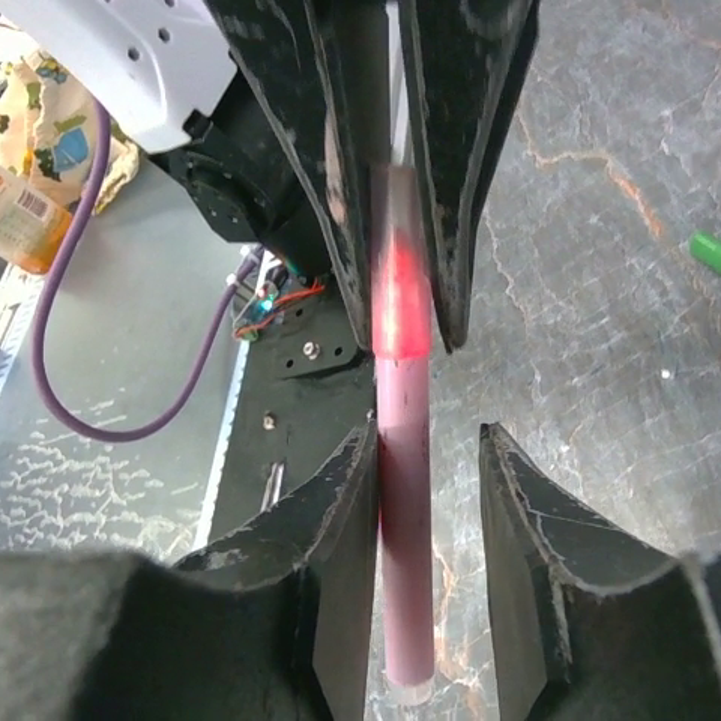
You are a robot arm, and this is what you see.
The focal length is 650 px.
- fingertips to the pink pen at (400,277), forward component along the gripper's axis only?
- 0.014 m
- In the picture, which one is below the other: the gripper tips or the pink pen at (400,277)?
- the gripper tips
